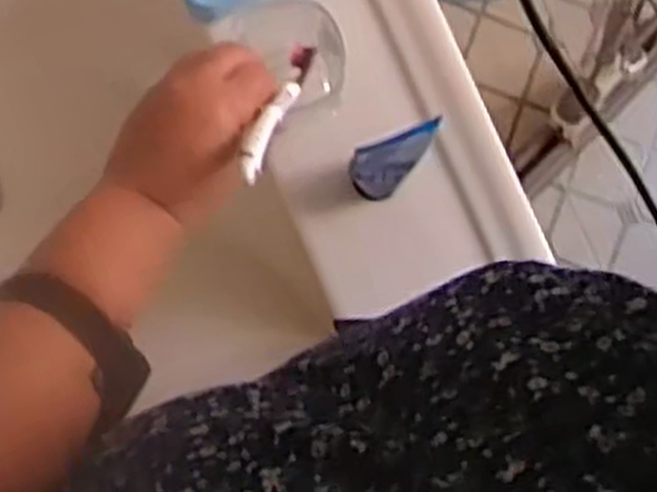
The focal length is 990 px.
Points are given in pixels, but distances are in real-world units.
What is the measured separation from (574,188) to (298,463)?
1.147 metres

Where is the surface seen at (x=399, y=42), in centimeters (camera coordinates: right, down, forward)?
(5.1, -14.5, 70.6)

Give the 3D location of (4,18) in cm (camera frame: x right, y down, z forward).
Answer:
(-25.9, -18.2, 81.0)

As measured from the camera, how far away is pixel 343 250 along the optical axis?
2.278ft

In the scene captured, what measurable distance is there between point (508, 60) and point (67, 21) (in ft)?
2.712

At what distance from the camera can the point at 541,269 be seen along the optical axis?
1.281 ft

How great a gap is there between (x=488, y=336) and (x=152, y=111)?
0.286 metres

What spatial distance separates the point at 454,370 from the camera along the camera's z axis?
14.15 inches

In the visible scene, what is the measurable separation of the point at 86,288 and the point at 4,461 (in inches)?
3.60

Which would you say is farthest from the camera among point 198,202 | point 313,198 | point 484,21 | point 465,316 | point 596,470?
point 484,21

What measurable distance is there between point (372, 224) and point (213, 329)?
0.430 feet

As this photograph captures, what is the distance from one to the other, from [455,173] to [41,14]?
36.5 centimetres

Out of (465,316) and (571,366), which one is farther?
(465,316)

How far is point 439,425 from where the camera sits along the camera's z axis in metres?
0.343

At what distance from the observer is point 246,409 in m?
0.384

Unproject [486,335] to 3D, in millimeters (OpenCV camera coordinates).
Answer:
(58, 33, 361)

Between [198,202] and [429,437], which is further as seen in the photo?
[198,202]

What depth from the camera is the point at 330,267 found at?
694mm

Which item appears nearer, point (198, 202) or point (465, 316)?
point (465, 316)

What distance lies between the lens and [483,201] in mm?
694

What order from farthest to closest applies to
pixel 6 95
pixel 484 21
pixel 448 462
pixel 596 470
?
pixel 484 21
pixel 6 95
pixel 448 462
pixel 596 470

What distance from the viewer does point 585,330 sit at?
33.6cm

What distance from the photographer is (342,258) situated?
694 millimetres
